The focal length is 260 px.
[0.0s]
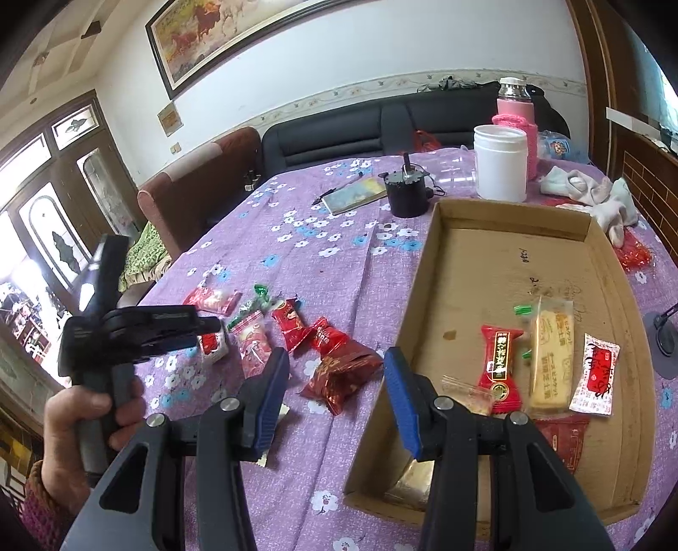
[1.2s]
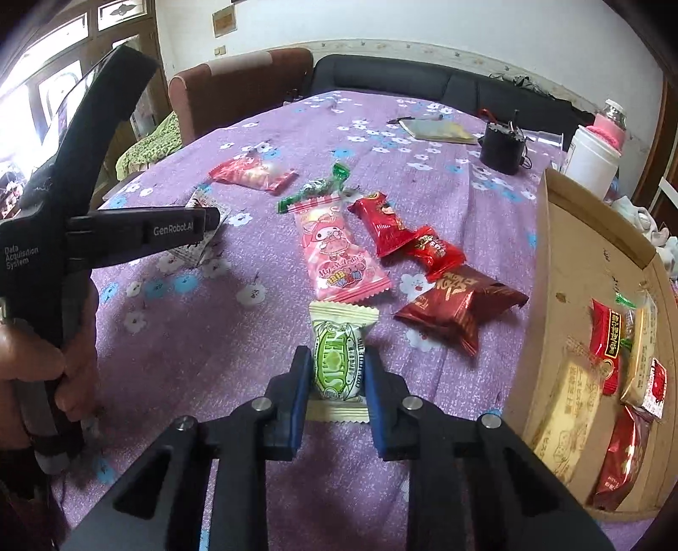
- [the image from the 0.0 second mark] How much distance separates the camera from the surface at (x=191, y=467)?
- About 6.5 in
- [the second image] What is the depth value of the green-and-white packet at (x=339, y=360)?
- About 4.2 in
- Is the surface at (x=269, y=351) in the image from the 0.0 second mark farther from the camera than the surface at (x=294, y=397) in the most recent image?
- Yes
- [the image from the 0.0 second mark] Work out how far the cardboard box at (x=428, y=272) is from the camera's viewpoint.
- About 9.2 in
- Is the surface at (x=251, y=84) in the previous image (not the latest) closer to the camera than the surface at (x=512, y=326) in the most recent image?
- No
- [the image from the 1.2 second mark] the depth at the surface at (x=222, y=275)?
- About 6.5 in
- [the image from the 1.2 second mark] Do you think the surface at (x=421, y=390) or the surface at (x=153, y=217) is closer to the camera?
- The surface at (x=153, y=217)
